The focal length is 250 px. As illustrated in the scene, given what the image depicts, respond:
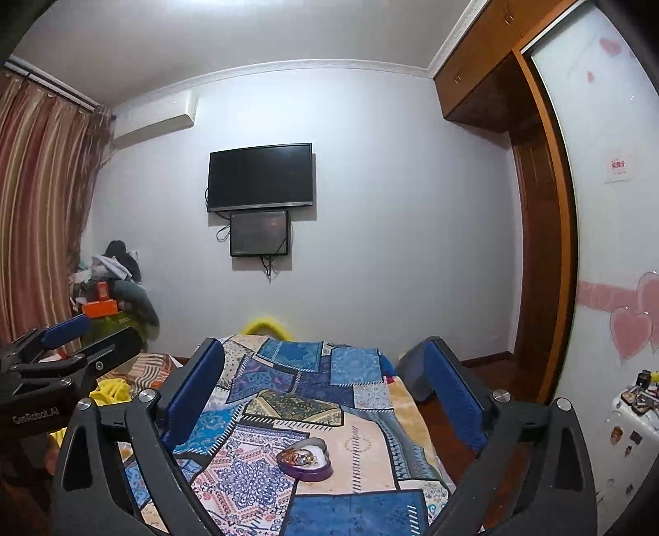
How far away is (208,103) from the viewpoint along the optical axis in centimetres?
156.9

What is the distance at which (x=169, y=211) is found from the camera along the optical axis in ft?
5.380

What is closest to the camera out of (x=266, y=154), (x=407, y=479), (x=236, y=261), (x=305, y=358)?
(x=407, y=479)

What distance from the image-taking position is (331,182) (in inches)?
64.67

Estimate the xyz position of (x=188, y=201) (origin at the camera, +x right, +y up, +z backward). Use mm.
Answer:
(-969, 523, -1638)

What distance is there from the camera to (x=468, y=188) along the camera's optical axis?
5.433ft

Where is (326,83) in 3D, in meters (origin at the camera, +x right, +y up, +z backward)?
(0.045, 1.458, -1.574)

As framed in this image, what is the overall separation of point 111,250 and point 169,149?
37.58 inches

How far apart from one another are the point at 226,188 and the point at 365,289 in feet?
3.814

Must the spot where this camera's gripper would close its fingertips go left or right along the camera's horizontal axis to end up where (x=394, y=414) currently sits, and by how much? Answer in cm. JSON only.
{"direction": "right", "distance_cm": 22.6}

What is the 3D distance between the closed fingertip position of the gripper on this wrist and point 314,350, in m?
0.987

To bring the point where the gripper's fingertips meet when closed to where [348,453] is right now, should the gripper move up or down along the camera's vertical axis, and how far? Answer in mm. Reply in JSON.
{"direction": "down", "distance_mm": 313}

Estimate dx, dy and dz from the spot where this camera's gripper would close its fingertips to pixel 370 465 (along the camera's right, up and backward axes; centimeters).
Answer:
(8.9, -31.1, -22.9)

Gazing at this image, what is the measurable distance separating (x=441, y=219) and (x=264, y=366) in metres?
1.523

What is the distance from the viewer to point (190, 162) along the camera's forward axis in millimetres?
1614

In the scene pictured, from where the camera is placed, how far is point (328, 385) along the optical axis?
2.805ft

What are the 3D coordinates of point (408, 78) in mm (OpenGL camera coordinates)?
(732, 1617, -1571)

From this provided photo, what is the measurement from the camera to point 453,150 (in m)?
1.630

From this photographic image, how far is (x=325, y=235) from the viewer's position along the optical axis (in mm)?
1672

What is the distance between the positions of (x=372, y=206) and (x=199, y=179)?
1.261 meters

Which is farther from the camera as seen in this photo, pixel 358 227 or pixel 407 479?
pixel 358 227

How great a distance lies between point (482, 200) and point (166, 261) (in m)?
2.490

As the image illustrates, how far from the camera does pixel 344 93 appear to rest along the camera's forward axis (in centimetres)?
158.3

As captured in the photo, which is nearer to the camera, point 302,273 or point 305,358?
point 305,358

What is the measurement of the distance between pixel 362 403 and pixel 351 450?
13.94 inches

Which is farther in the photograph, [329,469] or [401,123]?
[401,123]

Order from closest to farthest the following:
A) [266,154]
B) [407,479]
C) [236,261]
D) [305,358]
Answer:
[407,479]
[305,358]
[266,154]
[236,261]
